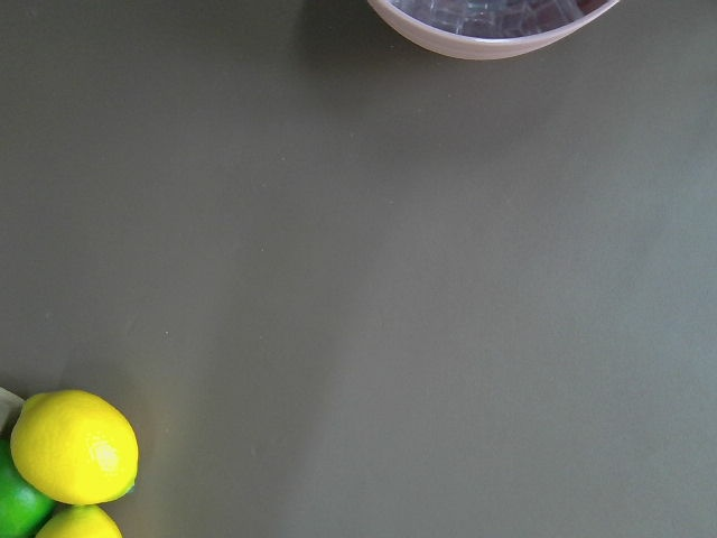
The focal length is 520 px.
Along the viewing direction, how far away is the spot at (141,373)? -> 15.3 inches.
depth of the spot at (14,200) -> 15.5 inches.
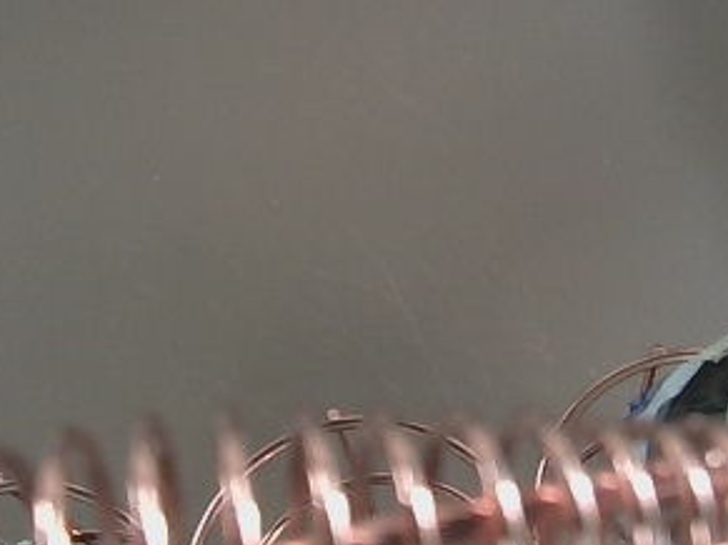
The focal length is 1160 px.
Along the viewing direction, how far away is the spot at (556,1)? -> 19.3 inches.
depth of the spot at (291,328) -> 17.2 inches.
